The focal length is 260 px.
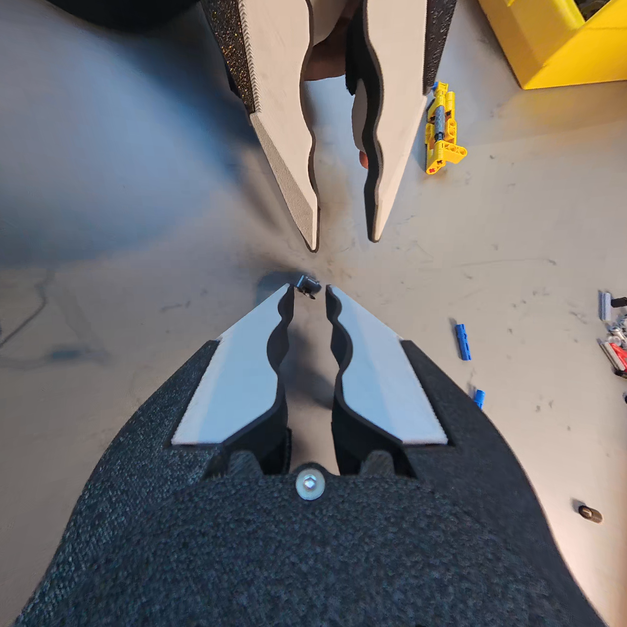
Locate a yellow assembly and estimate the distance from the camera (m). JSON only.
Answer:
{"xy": [442, 129], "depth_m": 0.190}

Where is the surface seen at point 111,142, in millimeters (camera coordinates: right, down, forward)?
(-115, -98, 151)

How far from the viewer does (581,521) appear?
168 millimetres

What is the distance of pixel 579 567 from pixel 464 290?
18.2 cm

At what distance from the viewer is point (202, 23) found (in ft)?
0.592

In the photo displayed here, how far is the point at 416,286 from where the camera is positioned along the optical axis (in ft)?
0.580

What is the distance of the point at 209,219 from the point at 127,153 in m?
0.059

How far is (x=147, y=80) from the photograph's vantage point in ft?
0.535

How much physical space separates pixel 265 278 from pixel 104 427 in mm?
107

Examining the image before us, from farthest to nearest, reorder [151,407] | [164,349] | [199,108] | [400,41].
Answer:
1. [199,108]
2. [164,349]
3. [400,41]
4. [151,407]

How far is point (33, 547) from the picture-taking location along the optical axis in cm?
10.9

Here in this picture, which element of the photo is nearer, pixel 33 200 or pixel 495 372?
pixel 33 200

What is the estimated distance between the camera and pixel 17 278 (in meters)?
0.127

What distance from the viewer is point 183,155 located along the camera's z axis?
0.520 feet

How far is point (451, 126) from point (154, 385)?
0.257m

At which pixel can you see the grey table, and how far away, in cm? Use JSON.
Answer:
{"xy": [136, 339], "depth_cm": 13.3}

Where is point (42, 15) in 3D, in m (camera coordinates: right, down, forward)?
(-0.161, -0.177, 0.156)

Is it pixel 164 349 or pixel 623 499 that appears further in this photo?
pixel 623 499

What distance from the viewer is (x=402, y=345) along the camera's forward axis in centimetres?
9.2
